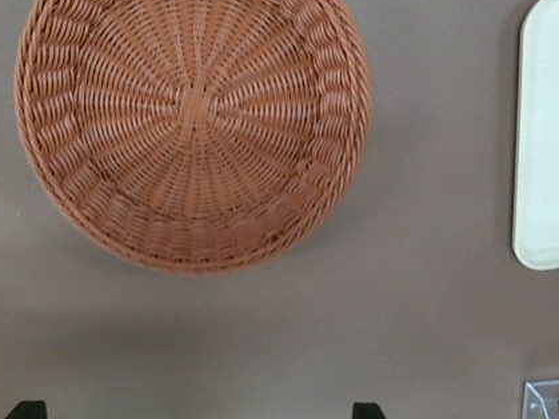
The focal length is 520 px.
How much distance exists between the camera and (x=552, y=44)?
0.490 m

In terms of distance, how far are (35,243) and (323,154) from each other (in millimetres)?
303

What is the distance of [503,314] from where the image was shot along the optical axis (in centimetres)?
57.7

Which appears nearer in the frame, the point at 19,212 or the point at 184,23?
the point at 184,23

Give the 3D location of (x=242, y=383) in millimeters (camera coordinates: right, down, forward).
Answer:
(-43, 201, 582)

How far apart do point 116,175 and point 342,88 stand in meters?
0.221

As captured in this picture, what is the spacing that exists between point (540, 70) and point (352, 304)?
28.6 cm

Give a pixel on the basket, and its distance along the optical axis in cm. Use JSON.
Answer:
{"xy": [191, 92], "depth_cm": 46.3}

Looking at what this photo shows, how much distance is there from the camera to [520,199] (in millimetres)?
531

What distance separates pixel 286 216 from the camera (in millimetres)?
482

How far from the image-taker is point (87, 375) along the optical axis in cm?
56.5

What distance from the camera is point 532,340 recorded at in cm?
59.1

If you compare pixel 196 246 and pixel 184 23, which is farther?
pixel 196 246

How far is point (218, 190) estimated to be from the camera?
19.48 inches

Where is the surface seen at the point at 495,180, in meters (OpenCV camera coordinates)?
(0.212, -0.027, 0.527)

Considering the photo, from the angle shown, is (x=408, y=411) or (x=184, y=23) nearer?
(x=184, y=23)

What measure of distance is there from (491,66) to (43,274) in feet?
1.581

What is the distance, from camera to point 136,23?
44.5cm
